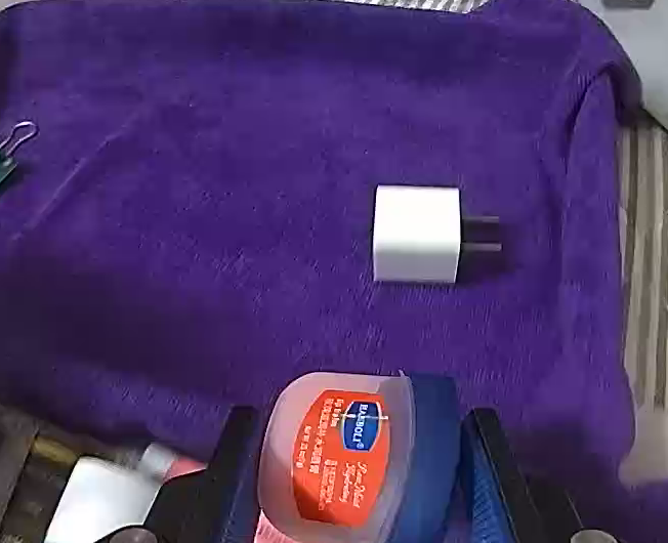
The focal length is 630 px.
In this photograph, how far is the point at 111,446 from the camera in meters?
0.189

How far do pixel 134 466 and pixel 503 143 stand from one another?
19.3 cm

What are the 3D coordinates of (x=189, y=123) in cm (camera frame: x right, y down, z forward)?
(-6.8, -6.9, 28.4)

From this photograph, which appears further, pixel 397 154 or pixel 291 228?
pixel 397 154

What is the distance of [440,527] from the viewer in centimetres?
10.1

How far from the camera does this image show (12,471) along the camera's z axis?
0.596ft

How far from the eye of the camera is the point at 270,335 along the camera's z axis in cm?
21.2

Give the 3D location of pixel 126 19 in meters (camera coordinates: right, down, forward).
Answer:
(-0.112, -0.133, 0.305)

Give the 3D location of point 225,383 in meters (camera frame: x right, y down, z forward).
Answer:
(-0.035, 0.037, 0.202)

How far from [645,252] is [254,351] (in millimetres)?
154

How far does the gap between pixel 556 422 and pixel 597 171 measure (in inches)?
3.71

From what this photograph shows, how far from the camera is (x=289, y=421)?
11.1 centimetres

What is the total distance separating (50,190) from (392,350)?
0.565 ft

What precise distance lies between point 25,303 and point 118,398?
90 millimetres

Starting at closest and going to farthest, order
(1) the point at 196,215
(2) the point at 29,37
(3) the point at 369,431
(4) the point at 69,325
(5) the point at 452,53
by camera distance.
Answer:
1. (3) the point at 369,431
2. (4) the point at 69,325
3. (1) the point at 196,215
4. (5) the point at 452,53
5. (2) the point at 29,37

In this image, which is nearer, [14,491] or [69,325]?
[14,491]

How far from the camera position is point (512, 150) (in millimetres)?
256

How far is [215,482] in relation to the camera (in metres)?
0.091

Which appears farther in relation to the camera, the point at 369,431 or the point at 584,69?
the point at 584,69

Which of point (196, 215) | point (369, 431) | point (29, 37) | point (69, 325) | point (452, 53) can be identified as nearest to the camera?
point (369, 431)

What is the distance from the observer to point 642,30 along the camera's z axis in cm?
23.2

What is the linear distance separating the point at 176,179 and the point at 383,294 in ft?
0.347

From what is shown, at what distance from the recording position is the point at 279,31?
0.950ft
